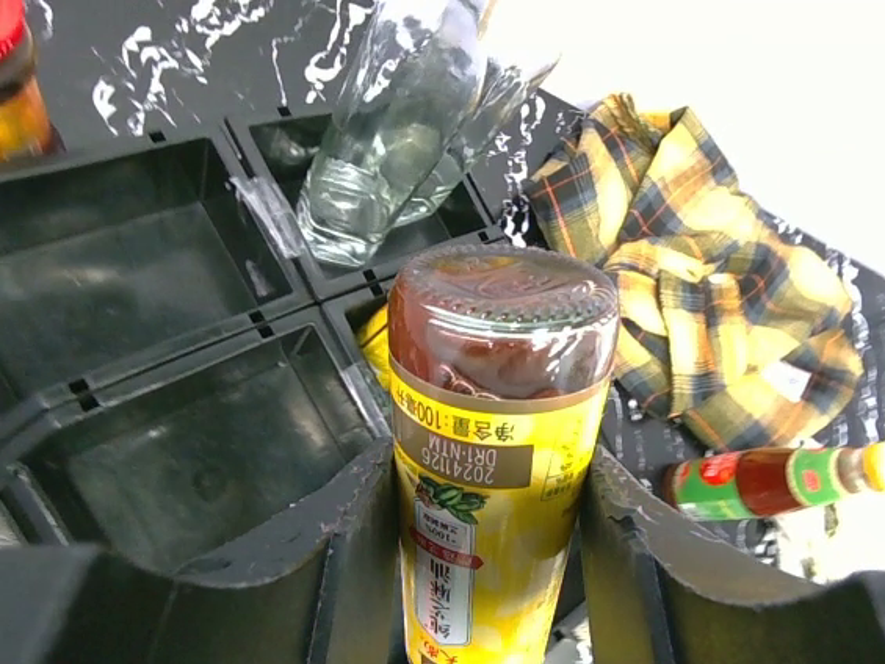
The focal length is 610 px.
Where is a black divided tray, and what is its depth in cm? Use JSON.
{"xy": [137, 262], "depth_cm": 37.8}
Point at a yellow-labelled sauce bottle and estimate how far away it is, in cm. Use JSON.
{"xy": [503, 329], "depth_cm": 9.6}
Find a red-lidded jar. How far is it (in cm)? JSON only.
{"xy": [25, 129], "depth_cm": 30.8}
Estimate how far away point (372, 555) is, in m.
0.103
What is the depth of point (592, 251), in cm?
51.4
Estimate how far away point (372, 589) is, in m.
0.104
